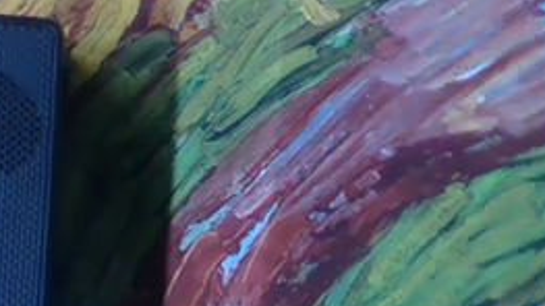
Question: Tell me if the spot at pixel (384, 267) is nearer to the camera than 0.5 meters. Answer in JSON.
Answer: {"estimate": true}

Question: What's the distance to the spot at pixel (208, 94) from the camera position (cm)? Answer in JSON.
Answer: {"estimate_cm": 42.2}

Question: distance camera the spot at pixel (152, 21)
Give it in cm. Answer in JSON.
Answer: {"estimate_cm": 42.2}

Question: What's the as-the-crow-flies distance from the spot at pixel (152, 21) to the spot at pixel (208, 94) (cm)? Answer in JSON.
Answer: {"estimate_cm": 4.1}

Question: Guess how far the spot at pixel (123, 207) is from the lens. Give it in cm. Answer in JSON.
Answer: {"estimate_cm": 42.0}

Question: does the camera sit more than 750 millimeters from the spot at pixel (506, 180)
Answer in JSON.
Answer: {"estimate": false}

